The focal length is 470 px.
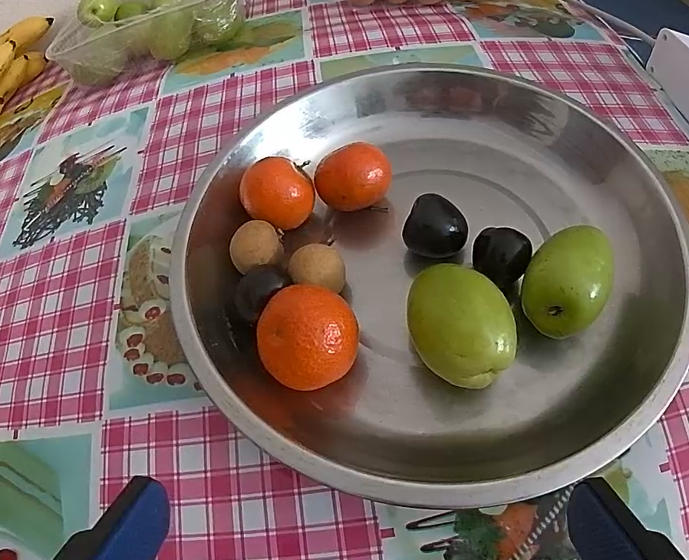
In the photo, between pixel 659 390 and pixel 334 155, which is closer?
pixel 659 390

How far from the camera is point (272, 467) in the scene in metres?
0.176

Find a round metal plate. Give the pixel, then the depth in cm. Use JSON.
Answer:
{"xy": [636, 187], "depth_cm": 20.2}

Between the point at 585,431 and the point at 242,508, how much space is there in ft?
0.441

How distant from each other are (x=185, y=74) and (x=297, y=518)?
1.106 ft

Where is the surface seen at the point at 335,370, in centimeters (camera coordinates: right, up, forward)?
(-0.3, -3.3, 17.3)

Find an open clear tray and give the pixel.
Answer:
[153,20]

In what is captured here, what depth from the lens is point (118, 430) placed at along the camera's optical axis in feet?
0.631

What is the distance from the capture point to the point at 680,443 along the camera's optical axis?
0.154m

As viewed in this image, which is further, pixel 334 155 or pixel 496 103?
pixel 496 103

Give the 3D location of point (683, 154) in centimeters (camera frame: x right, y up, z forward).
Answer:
(22.0, 9.2, 24.6)

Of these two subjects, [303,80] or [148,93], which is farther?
[148,93]

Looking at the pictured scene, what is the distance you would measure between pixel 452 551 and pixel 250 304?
0.127 meters

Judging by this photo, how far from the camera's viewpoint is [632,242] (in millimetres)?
200

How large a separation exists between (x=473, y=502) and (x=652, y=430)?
0.315 ft

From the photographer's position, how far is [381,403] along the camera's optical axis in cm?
18.4

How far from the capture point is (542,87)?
237mm

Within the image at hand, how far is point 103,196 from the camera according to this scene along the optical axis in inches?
11.17

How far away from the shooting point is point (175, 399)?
0.198 m
